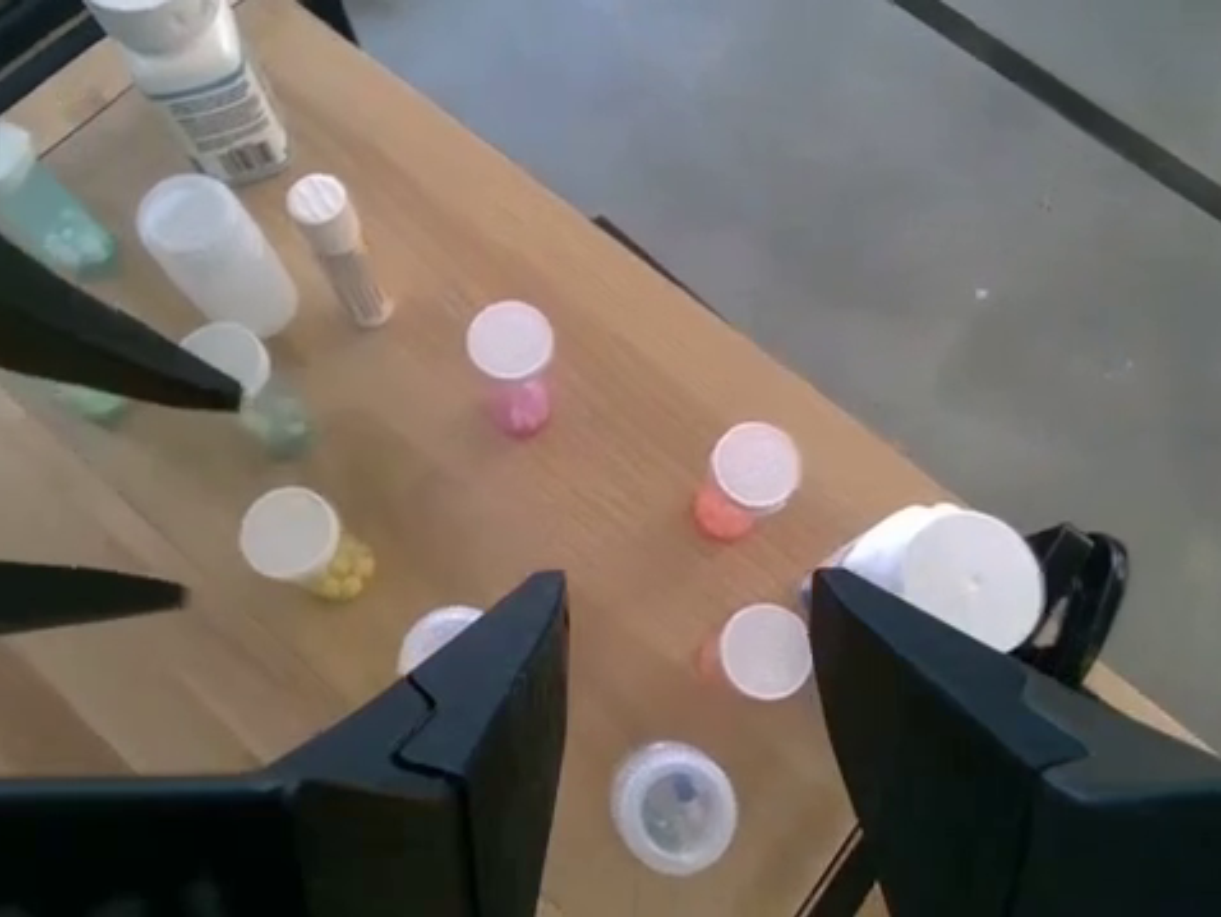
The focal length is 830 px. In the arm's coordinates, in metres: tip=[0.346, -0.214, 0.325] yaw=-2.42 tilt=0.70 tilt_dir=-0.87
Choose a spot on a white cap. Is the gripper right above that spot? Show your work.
White cap: at (673, 805)
Spot straight below the gripper: (642, 693)
Offset right in the image ≈ 0.006 m
Offset up in the image ≈ -0.033 m
Image right, in the arm's axes = (cos(yaw), sin(yaw)) = (cos(-2.42), sin(-2.42)) = (-0.751, -0.661)
Image up, in the arm's axes = (-sin(yaw), cos(yaw)) = (0.661, -0.751)
Move = offset right × image right + offset up × image up = 0.006 × (-0.751, -0.661) + (-0.033) × (0.661, -0.751) = (-0.026, 0.021) m
Goal = tip + move = (0.346, -0.214) + (-0.026, 0.021) = (0.320, -0.193) m
Length of the move = √((-0.026)² + 0.021²) = 0.033 m
Lined up (within 0.02 m)? 0.033 ≥ 0.02, so no
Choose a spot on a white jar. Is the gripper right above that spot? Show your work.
White jar: at (195, 77)
Spot straight below the gripper: (642, 693)
Offset right in the image ≈ -0.156 m
Offset up in the image ≈ 0.197 m
Image right, in the arm's axes = (cos(yaw), sin(yaw)) = (cos(-2.42), sin(-2.42)) = (-0.751, -0.661)
Image up, in the arm's axes = (-sin(yaw), cos(yaw)) = (0.661, -0.751)
Move = offset right × image right + offset up × image up = -0.156 × (-0.751, -0.661) + 0.197 × (0.661, -0.751) = (0.247, -0.045) m
Goal = tip + move = (0.346, -0.214) + (0.247, -0.045) = (0.593, -0.259) m
Length of the move = √(0.247² + (-0.045)²) = 0.251 m
Lined up (within 0.02 m)? 0.251 ≥ 0.02, so no
